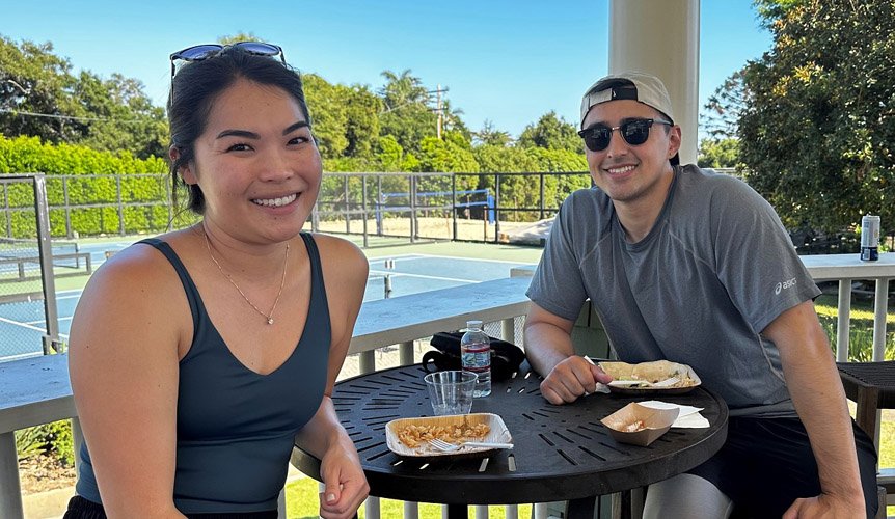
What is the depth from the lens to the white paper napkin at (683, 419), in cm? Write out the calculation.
Opposite edges: (638, 402), (709, 426)
Physical span across the line of sight ≈ 14.4 cm
Apparent span = √((709 - 638)² + (426 - 402)²) = 75 px
Focal length ≈ 710 px
Distance from the camera = focal length · physical span / apparent span = 710 · 14.4 / 75 = 136.3 cm
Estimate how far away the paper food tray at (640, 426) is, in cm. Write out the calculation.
Opposite edges: (615, 440), (676, 404)
Physical span across the line of sight ≈ 12.8 cm
Apparent span = √((676 - 615)² + (440 - 404)²) = 71 px
Distance from the camera = focal length · physical span / apparent span = 710 · 12.8 / 71 = 128.0 cm
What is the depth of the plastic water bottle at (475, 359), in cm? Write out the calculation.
Opposite edges: (476, 320), (475, 397)
Physical span across the line of sight ≈ 17.7 cm
Apparent span = √((476 - 475)² + (397 - 320)²) = 77 px
Distance from the camera = focal length · physical span / apparent span = 710 · 17.7 / 77 = 163.2 cm
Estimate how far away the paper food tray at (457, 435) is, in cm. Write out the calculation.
Opposite edges: (385, 442), (511, 434)
Physical span across the line of sight ≈ 22.6 cm
Apparent span = √((511 - 385)² + (442 - 434)²) = 126 px
Distance from the camera = focal length · physical span / apparent span = 710 · 22.6 / 126 = 127.3 cm
